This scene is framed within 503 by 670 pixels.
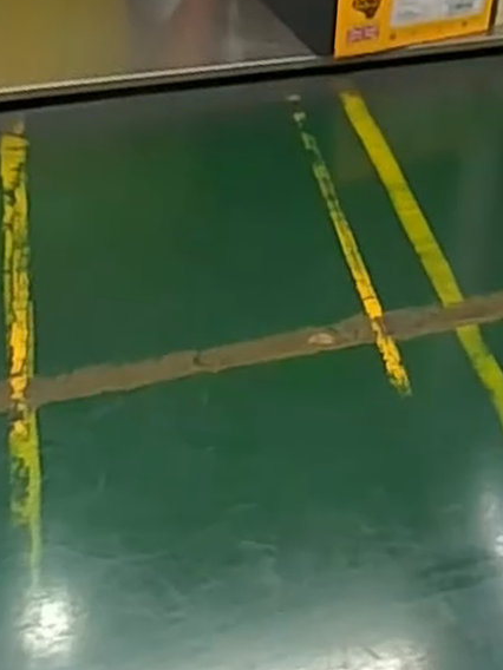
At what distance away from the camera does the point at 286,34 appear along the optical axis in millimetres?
1003

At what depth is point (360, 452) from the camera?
636mm

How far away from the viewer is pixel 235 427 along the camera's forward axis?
0.66 meters

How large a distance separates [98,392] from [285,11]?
533 millimetres

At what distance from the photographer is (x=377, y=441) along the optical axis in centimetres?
64.1

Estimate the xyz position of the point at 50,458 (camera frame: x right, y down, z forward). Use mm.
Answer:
(-139, 86, 652)

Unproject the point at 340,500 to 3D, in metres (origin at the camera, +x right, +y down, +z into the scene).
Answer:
(0.062, 0.113, 0.609)

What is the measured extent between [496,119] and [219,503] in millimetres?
722

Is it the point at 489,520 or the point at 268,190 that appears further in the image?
the point at 268,190

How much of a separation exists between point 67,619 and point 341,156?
0.62m

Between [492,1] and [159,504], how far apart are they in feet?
2.29

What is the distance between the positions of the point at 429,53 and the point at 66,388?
58.4 cm

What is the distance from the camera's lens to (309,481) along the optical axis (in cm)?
62.0

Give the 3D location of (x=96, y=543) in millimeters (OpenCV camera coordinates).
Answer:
(-98, 135, 598)

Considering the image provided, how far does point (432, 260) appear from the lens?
2.546 feet

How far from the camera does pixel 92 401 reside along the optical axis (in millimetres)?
687

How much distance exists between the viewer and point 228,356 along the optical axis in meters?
0.70

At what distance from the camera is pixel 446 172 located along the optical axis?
3.835 feet

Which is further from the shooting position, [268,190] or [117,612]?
[268,190]

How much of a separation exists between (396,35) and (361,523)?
58.8 centimetres
